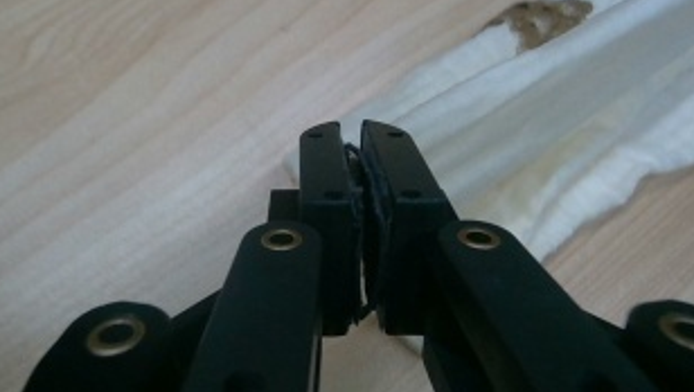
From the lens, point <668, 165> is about 17.0 cm away.
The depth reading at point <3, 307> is 13.2 cm.
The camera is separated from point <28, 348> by 12.8 cm.
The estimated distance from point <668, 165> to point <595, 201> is 3.2 cm.
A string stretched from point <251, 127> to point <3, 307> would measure 8.9 cm.
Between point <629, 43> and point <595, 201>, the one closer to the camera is point <595, 201>.
